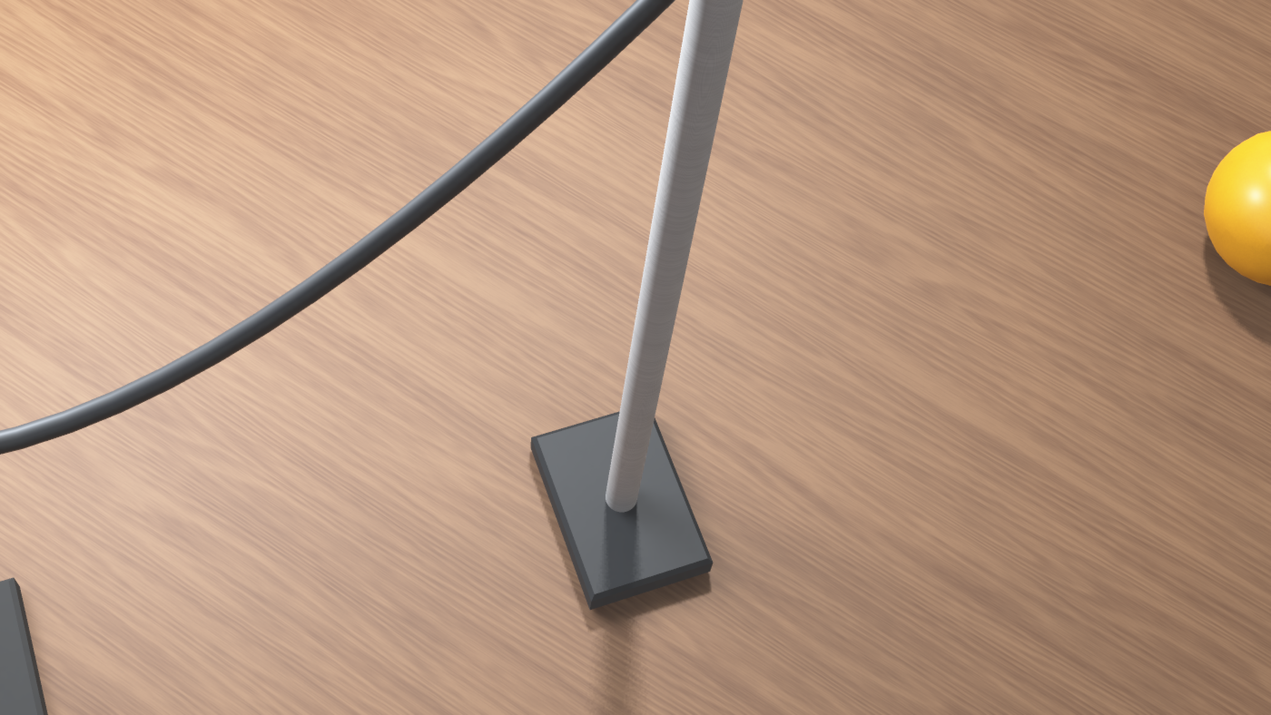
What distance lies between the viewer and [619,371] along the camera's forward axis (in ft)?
2.622

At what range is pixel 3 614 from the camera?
0.708 m

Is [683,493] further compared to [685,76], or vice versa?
[683,493]

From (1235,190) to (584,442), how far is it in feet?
1.073

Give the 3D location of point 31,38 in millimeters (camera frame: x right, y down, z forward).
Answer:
(-298, -158, 857)

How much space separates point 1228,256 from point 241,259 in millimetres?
466

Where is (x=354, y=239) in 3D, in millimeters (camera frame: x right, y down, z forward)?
(-133, -56, 820)

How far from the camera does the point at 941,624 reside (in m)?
0.755

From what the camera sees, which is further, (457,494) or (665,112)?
(665,112)

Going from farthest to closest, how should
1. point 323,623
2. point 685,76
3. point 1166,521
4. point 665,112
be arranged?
point 665,112
point 1166,521
point 323,623
point 685,76

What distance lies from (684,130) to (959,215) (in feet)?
1.263

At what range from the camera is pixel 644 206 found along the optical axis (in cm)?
84.1

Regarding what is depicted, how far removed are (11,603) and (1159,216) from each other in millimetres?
565

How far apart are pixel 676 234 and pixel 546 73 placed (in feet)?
1.140

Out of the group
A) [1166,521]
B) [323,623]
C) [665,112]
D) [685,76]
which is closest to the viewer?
[685,76]

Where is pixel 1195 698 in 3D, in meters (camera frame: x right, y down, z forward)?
(0.242, 0.147, 0.749)

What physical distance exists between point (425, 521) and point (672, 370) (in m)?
0.134

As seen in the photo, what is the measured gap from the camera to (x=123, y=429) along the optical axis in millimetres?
766

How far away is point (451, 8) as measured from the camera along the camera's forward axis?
34.92 inches

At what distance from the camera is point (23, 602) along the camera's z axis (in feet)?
2.376

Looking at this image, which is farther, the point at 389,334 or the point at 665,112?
the point at 665,112

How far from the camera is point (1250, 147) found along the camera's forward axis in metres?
0.816

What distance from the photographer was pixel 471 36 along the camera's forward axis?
34.64 inches
